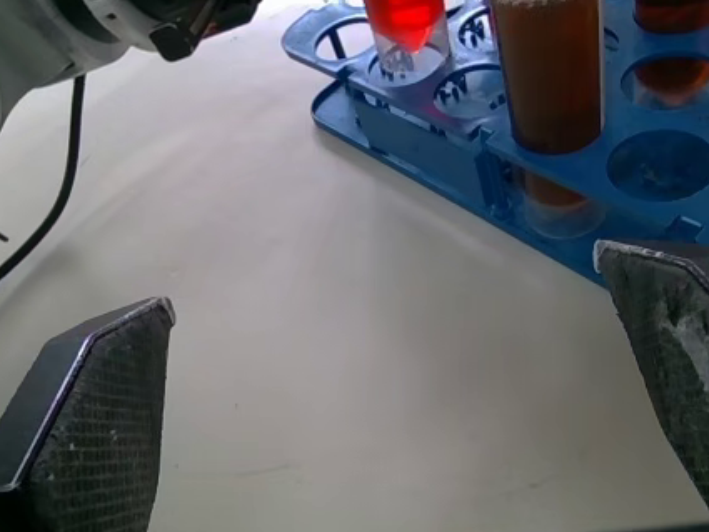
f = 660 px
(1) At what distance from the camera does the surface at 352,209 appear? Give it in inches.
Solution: 10.7
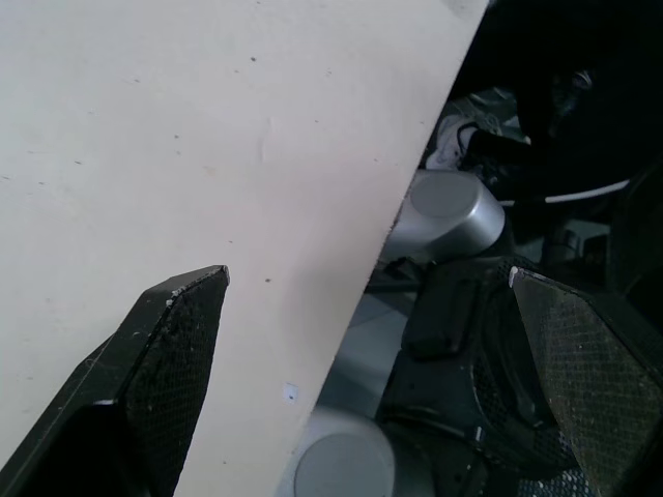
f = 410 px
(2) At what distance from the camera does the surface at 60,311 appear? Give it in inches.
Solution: 3.9
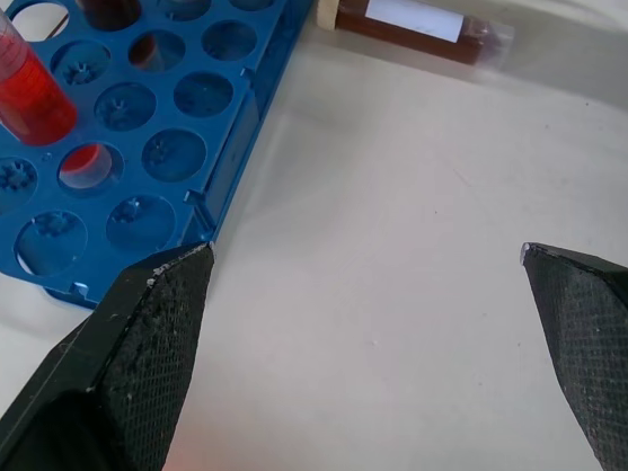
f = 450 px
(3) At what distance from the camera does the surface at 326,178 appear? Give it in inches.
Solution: 9.7
